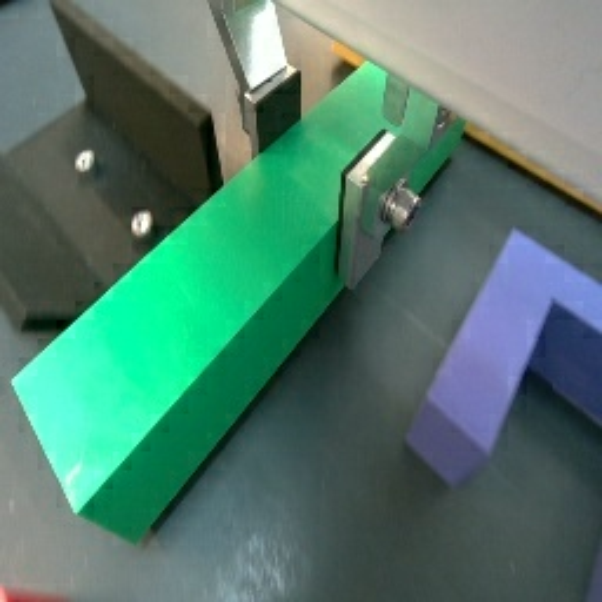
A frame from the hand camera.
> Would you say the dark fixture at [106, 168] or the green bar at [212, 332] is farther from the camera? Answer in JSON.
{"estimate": "dark fixture"}
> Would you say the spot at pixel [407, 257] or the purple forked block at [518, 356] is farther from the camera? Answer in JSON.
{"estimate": "spot at pixel [407, 257]"}
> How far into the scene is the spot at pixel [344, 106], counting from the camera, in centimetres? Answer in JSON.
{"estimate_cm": 16.8}
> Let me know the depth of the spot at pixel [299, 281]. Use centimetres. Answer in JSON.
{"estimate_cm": 13.2}
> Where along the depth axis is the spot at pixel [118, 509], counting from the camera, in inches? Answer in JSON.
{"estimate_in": 4.2}
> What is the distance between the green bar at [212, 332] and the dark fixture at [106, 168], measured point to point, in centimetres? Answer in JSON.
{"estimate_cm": 11.9}
